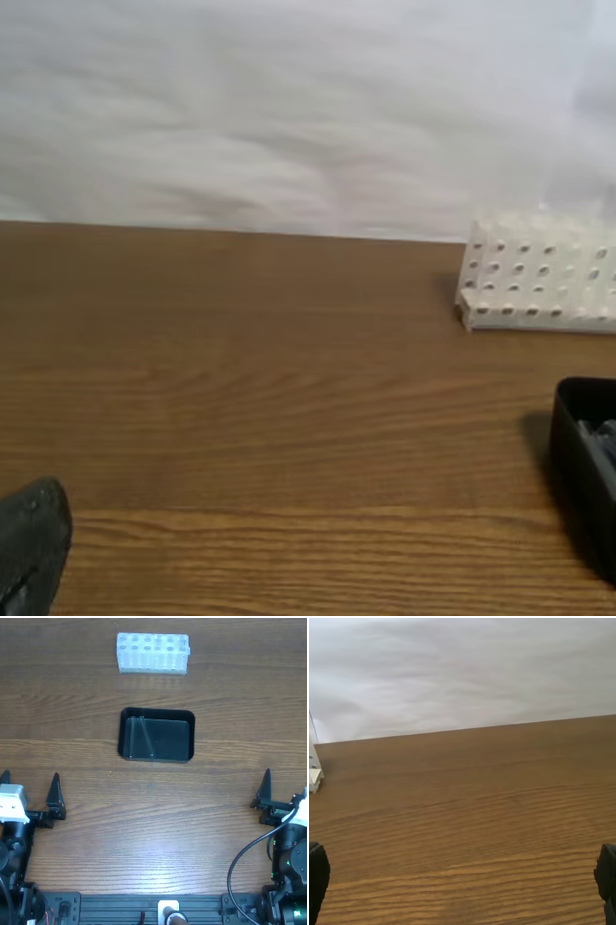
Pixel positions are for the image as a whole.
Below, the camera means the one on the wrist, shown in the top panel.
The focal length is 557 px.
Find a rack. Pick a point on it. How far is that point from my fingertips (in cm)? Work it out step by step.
Where the fingertips would meet: at (336, 514), depth ~ 9.6 cm
Rack: at (573, 272), depth ~ 46.7 cm
Forward = object depth - fingertip depth = 46.7 - 9.6 = 37.1 cm
Right of the fingertips ~ 20.1 cm
Down from the fingertips ~ -6.7 cm
Total distance = sqrt(forward**2 + right**2 + down**2) = sqrt(37.1**2 + 20.1**2 + (-6.7)**2) = 42.7 cm
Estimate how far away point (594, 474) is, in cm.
30.2
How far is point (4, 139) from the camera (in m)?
0.573
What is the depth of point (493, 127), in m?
0.584
